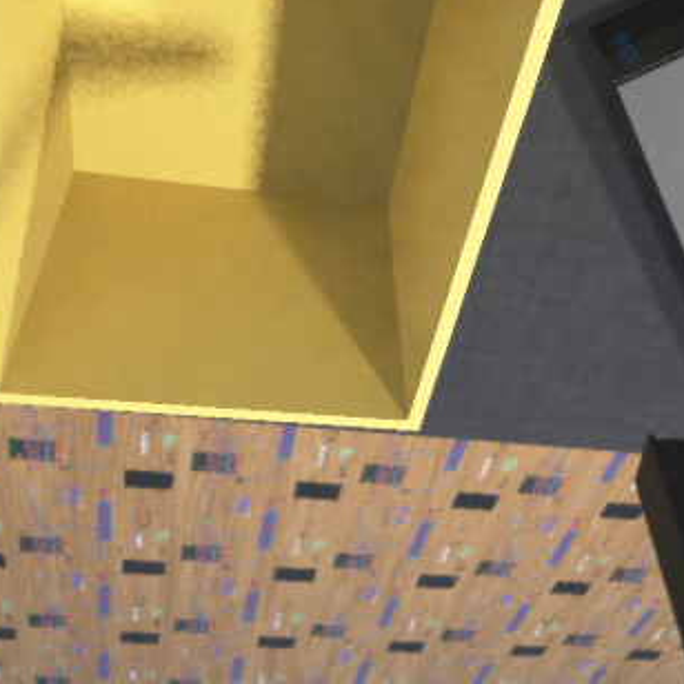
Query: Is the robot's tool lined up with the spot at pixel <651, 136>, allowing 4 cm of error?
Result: nope
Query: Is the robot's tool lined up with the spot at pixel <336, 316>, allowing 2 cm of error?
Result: nope
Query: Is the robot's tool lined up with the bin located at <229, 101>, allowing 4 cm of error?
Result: yep
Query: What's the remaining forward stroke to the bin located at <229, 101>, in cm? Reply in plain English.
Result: Depth-wise, along the approach, the bin located at <229, 101> lies in front of the fingers by 12.9 cm.
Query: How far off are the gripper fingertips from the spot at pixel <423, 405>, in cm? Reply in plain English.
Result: The gap from the gripper tips to the spot at pixel <423, 405> is around 8.1 cm.
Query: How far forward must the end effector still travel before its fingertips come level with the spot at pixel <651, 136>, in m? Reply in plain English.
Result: For the fingertips to be even with the spot at pixel <651, 136>, the arm must advance 0.111 m.
